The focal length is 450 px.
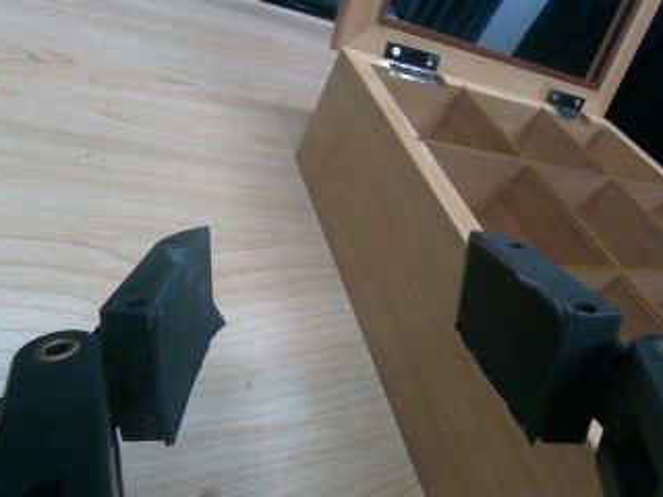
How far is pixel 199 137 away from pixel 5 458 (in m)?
0.238

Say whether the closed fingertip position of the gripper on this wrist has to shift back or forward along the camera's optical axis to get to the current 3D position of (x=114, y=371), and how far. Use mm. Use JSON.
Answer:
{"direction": "back", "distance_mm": 43}

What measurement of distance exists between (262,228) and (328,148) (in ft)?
0.194

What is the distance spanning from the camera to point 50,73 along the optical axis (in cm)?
24.8

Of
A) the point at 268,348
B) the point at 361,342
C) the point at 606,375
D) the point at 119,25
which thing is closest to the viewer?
the point at 606,375

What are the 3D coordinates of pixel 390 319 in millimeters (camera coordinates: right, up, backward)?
(25, -30, -194)

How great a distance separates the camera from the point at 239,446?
15.4cm

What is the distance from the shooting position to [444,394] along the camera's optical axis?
0.165 meters

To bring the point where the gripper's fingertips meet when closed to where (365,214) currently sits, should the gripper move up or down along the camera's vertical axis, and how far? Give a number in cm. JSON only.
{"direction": "up", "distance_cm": 2.3}

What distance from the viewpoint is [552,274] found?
84 millimetres

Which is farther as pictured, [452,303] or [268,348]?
[268,348]

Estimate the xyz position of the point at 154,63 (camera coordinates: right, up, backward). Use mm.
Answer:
(-122, 128, -299)

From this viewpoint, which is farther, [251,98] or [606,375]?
[251,98]

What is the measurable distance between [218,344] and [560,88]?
0.291 m

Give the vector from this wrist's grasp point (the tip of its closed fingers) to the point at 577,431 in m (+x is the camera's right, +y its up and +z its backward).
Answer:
(0.040, -0.025, 0.034)

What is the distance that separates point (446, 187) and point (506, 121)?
15.3 cm

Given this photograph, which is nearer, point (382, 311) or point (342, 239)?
point (382, 311)

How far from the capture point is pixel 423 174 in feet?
0.591

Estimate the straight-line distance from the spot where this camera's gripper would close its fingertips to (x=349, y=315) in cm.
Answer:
10.6

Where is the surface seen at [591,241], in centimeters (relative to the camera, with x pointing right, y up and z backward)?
(11.2, 0.3, -20.3)

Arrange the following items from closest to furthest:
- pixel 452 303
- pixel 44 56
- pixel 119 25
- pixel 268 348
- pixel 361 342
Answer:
pixel 452 303
pixel 268 348
pixel 361 342
pixel 44 56
pixel 119 25

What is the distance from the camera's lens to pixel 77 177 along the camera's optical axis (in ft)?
0.671

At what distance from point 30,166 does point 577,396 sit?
0.225 meters

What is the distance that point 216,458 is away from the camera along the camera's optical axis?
148mm

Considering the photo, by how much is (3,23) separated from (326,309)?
0.268 meters

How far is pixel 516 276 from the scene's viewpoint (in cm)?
8.4

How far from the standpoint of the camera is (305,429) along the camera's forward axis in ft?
0.551
